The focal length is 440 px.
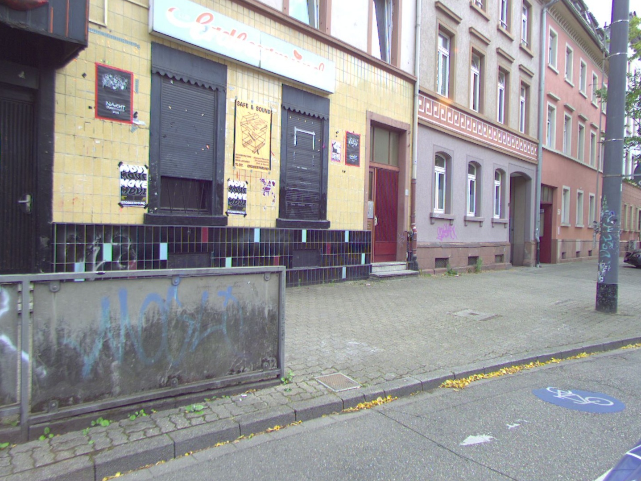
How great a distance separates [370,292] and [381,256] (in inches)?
113

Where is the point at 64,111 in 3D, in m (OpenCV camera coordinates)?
(-3.42, -1.66, 5.65)

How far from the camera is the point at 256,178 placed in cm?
814

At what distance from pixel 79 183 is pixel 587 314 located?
8531 mm

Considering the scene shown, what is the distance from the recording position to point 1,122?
527cm

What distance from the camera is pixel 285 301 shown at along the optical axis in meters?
7.18

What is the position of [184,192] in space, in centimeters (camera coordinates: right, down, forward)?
(-229, -78, 728)

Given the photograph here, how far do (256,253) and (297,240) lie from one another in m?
1.08

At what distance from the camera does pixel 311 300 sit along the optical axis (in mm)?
7582

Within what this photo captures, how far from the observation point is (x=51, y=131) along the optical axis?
18.1 feet

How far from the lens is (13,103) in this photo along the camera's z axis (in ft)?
17.6

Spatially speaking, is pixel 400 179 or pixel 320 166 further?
pixel 400 179

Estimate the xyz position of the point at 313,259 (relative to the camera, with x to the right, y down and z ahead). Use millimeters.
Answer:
(-155, 375, 9423)

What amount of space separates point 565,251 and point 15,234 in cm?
2346

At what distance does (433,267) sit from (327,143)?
5.33 metres

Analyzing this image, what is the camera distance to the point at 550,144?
19932 mm

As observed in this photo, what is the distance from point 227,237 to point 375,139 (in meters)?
5.25

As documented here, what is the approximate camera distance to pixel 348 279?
998cm

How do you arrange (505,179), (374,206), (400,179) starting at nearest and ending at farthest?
(374,206) < (400,179) < (505,179)

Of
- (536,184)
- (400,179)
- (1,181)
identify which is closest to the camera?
(1,181)

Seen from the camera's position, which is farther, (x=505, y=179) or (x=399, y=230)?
(x=505, y=179)

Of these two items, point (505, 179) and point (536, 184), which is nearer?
point (505, 179)

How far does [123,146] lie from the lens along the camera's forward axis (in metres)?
6.26
